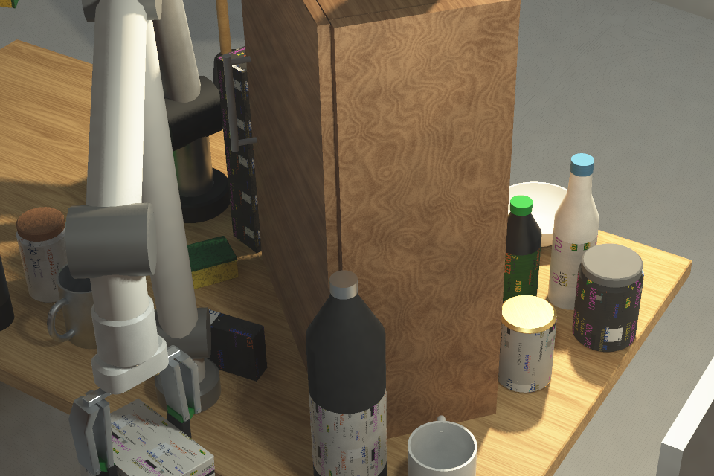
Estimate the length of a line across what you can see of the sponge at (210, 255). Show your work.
Real size ≈ 6.5 cm
Edge pixels: (206, 240), (217, 282)
Size in pixels = √((217 - 206)² + (282 - 240)²) = 43 px
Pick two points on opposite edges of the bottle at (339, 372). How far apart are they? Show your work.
Real size ≈ 8.5 cm
Edge pixels: (308, 373), (385, 372)
Size in pixels = √((385 - 308)² + (373 - 372)²) = 77 px
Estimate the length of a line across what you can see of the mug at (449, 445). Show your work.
Real size ≈ 8.0 cm
Edge pixels: (407, 445), (477, 445)
Size in pixels = 477 - 407 = 70 px
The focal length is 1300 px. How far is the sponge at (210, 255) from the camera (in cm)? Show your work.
Depth = focal length · real size / size in pixels = 1300 · 6.5 / 43 = 196.5 cm
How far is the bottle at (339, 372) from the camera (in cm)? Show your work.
Depth = focal length · real size / size in pixels = 1300 · 8.5 / 77 = 143.5 cm
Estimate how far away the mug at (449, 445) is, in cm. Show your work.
Depth = focal length · real size / size in pixels = 1300 · 8.0 / 70 = 148.6 cm
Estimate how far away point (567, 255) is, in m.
1.765
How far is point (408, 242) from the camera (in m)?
1.452
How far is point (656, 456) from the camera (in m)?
2.753
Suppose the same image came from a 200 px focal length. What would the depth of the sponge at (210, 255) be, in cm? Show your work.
Depth = focal length · real size / size in pixels = 200 · 6.5 / 43 = 30.2 cm
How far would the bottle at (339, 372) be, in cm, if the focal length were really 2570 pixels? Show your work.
Depth = focal length · real size / size in pixels = 2570 · 8.5 / 77 = 283.7 cm
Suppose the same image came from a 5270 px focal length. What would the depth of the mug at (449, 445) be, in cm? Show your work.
Depth = focal length · real size / size in pixels = 5270 · 8.0 / 70 = 602.3 cm
